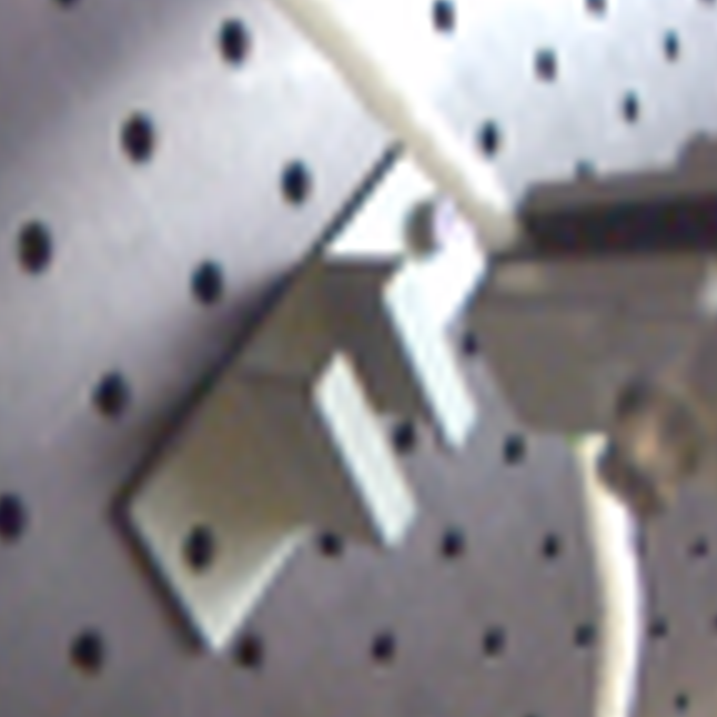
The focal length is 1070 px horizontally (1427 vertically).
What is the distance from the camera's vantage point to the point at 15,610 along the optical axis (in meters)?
0.175

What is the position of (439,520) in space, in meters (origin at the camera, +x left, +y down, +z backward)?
(-0.018, 0.027, -0.238)

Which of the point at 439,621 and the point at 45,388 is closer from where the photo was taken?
the point at 45,388

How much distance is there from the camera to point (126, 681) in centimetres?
19.0

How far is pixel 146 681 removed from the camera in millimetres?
193

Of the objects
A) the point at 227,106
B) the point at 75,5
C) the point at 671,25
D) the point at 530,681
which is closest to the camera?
the point at 75,5

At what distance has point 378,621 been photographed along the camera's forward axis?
0.749 feet

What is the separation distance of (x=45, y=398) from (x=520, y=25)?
0.132 m

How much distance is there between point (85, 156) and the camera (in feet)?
0.587

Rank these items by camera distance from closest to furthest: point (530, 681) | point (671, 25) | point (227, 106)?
point (227, 106), point (530, 681), point (671, 25)

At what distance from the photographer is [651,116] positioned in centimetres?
28.1

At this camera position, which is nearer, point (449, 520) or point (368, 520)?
point (368, 520)

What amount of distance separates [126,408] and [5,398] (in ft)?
0.077

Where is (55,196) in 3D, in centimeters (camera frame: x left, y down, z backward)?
(5.2, -2.1, -17.6)

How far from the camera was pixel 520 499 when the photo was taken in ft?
0.837

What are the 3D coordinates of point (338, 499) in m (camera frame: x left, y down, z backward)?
(0.004, 0.019, -0.193)

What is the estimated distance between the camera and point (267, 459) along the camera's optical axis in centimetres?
20.3

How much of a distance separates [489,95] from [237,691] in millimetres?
114

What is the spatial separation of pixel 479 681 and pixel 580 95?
0.111m

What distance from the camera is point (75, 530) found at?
0.182 m

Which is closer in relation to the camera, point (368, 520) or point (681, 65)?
point (368, 520)

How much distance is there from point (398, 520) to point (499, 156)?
8.2cm

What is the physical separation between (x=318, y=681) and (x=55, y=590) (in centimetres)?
6.2
